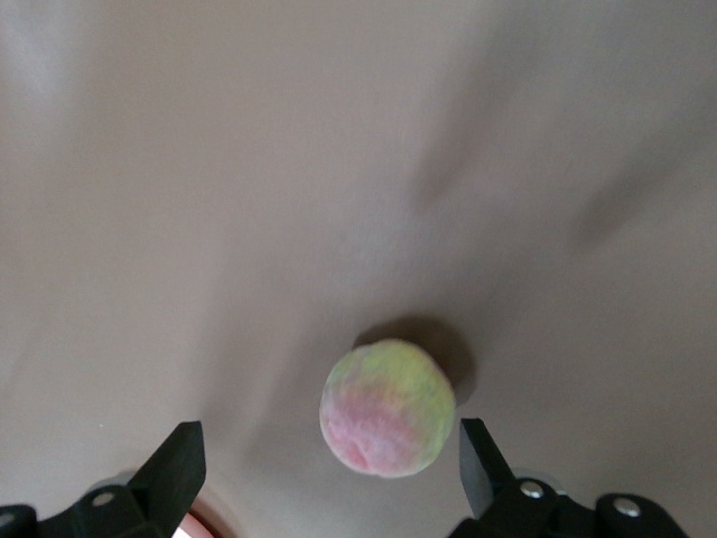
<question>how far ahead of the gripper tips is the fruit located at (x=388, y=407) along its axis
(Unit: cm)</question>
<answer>5.1</answer>
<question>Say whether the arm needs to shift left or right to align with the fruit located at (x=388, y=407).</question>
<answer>right</answer>
